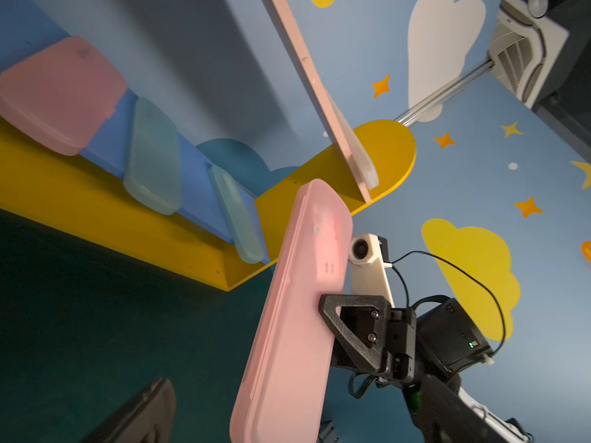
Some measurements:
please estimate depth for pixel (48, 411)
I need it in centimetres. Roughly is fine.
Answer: 25
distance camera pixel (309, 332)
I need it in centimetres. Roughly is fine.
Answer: 20
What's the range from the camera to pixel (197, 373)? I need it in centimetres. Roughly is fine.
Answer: 43
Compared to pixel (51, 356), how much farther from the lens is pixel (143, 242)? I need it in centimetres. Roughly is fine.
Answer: 19
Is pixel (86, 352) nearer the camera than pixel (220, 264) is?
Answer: Yes.
